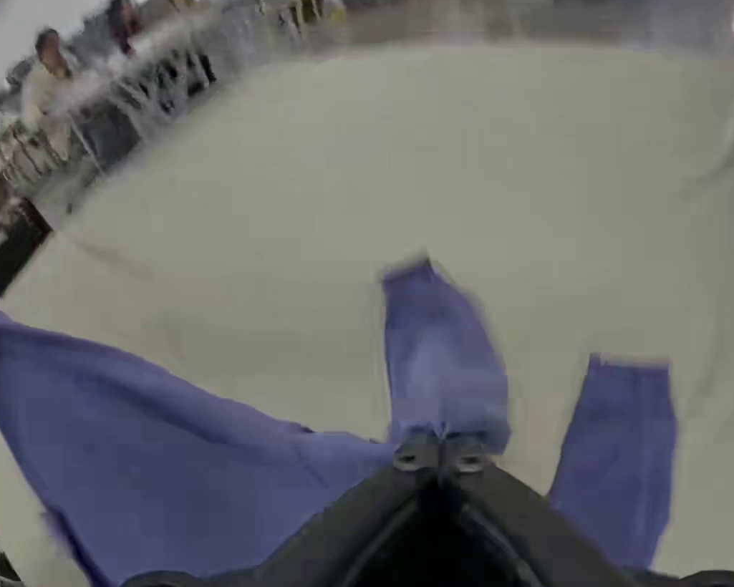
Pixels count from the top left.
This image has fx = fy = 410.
Query: I'm trying to tell which is farther from the camera, the point at (x=448, y=18) or the point at (x=636, y=449).
Result: The point at (x=448, y=18)
Query: I'm trying to tell which is farther from the camera, the point at (x=699, y=399) or the point at (x=525, y=36).
Result: The point at (x=525, y=36)
Query: I'm trying to tell which is farther from the camera, the point at (x=94, y=293) or the point at (x=679, y=138).
Result: The point at (x=94, y=293)
Query: What's the depth of the point at (x=541, y=33) in this frame?
Result: About 2.336 meters
Query: The point at (x=679, y=138) from the point at (x=541, y=33), distance?
Result: About 2.564 meters
